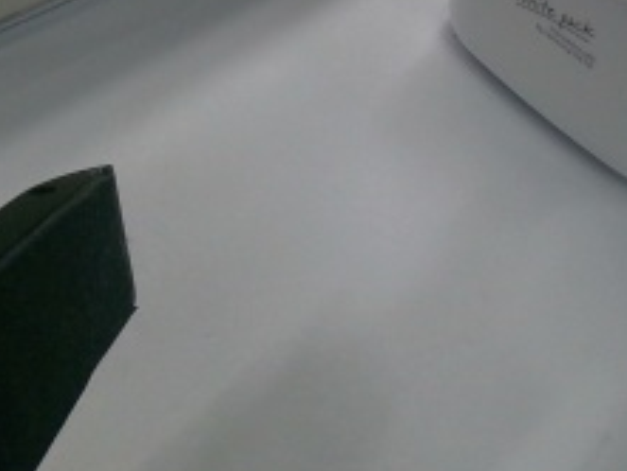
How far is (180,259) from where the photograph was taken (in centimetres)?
16.0

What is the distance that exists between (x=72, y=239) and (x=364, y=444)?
0.081m

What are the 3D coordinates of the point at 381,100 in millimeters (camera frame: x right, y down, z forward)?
(21, -42, 189)

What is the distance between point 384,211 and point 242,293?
44 millimetres

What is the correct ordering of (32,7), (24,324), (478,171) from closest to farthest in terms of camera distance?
(24,324) → (478,171) → (32,7)

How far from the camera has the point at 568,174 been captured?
175 millimetres

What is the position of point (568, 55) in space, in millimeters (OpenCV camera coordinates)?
(69, -48, 159)

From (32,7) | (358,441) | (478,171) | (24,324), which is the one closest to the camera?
(24,324)

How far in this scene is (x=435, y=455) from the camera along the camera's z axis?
13.6 cm

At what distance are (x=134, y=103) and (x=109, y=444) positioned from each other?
0.323 feet

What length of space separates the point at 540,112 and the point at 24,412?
16.1 cm

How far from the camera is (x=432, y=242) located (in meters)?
0.163

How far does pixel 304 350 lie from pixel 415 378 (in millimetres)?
27

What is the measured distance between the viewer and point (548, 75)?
0.170 metres

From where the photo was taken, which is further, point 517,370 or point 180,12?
point 180,12

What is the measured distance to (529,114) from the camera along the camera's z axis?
0.187m

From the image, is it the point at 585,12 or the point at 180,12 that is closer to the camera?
the point at 585,12

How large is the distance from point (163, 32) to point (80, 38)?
0.026m

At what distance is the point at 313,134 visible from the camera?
0.597 ft

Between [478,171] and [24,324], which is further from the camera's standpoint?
[478,171]

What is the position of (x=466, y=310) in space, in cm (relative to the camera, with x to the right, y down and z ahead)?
(3.9, 1.9, 15.3)

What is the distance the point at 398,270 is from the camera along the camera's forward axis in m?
0.159

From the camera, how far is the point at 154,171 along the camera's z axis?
0.572ft
